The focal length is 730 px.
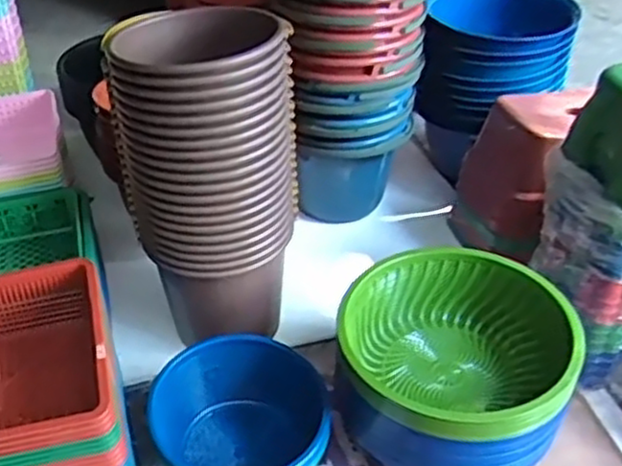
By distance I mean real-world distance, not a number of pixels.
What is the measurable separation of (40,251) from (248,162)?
1.511 ft

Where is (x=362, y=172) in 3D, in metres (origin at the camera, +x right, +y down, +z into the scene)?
(0.100, -0.125, 1.543)

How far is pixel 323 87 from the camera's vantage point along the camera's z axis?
1356mm

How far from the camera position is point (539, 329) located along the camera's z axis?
1.108 meters

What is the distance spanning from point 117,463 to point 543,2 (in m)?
1.232

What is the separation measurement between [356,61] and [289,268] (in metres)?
0.395

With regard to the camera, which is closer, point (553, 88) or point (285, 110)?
point (285, 110)

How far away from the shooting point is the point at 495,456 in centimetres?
100.1

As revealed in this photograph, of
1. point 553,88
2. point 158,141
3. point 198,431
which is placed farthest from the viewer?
point 553,88

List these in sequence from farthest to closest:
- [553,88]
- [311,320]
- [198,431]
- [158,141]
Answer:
1. [553,88]
2. [311,320]
3. [198,431]
4. [158,141]

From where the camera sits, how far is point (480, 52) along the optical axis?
1461 mm

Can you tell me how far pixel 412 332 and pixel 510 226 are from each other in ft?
1.213

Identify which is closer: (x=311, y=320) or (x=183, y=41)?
(x=183, y=41)

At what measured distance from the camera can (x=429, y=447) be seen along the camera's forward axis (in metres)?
0.986

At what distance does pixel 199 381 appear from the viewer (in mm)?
1112

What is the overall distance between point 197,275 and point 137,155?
21.1 centimetres

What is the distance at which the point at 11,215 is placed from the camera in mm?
1209

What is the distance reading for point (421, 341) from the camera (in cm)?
114.8

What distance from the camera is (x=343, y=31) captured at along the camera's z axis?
1305mm

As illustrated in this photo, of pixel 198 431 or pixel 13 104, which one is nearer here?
pixel 198 431

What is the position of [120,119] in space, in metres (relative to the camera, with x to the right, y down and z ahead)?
(-0.269, -0.160, 1.002)

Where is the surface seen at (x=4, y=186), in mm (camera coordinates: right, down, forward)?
(-537, -82, 1213)

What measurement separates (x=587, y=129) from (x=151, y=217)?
0.633 metres
